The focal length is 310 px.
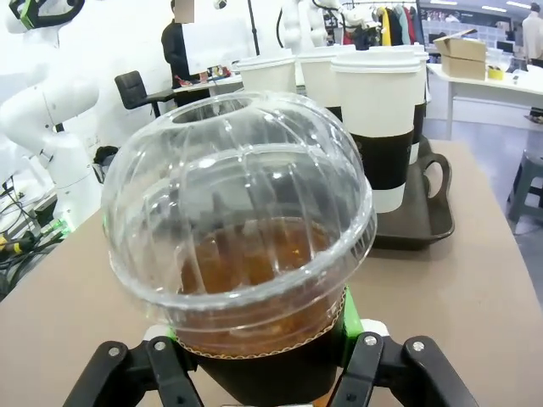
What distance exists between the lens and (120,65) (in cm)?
258.0

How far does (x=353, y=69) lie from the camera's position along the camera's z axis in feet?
0.797

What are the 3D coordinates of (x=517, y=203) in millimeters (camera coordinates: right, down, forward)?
(1500, -54, 1452)

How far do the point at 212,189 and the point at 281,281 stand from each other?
30 mm

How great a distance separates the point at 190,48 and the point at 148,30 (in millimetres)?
1580

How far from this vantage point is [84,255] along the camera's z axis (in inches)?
14.08

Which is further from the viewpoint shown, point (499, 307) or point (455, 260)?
point (455, 260)

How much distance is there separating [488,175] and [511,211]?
621mm

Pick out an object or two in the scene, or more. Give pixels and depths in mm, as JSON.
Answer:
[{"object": "iced cup", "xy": [242, 270], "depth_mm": 81}]

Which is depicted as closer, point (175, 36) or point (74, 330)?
point (74, 330)

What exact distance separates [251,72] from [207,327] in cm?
39.0

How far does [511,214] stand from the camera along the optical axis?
4.969ft

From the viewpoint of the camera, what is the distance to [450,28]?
12.302ft

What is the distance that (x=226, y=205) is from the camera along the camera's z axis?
80 millimetres

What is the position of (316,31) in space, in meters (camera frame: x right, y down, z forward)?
(0.394, -1.597, 2.375)

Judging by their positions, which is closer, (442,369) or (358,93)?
(442,369)

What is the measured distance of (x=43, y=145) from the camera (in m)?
0.520

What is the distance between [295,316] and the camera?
3.39 inches
